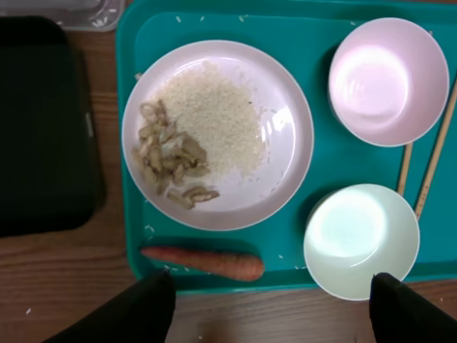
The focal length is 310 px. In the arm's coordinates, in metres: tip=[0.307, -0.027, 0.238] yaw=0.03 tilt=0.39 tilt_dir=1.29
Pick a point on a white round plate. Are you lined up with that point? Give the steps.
White round plate: pixel (255, 196)
Spot straight below the gripper: (244, 186)
Error right in the image ≈ 0.011 m
Error up in the image ≈ -0.010 m
Image right, in the arm's axes = (cos(yaw), sin(yaw)) = (cos(0.03), sin(0.03)) = (1.000, 0.030)
Image up, in the arm's axes = (-sin(yaw), cos(yaw)) = (-0.030, 1.000)
Move = error right * image right + error up * image up = 0.011 * (1.000, 0.030) + (-0.010) * (-0.030, 1.000) = (0.011, -0.010) m
Goal = tip + move = (0.307, -0.027) + (0.011, -0.010) = (0.318, -0.037) m
Length of the move = sqrt(0.011^2 + (-0.010)^2) = 0.015 m
Lined up (within 0.02 m)? 0.015 < 0.02, so yes
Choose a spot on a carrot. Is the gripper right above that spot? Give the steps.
Carrot: pixel (235, 266)
Spot straight below the gripper: (244, 186)
Error right in the image ≈ -0.010 m
Error up in the image ≈ -0.080 m
Image right, in the arm's axes = (cos(yaw), sin(yaw)) = (cos(0.03), sin(0.03)) = (1.000, 0.030)
Image up, in the arm's axes = (-sin(yaw), cos(yaw)) = (-0.030, 1.000)
Move = error right * image right + error up * image up = -0.010 * (1.000, 0.030) + (-0.080) * (-0.030, 1.000) = (-0.008, -0.080) m
Goal = tip + move = (0.307, -0.027) + (-0.008, -0.080) = (0.299, -0.107) m
Length of the move = sqrt((-0.008)^2 + (-0.080)^2) = 0.080 m
Lined up (within 0.02 m)? 0.080 >= 0.02, so no
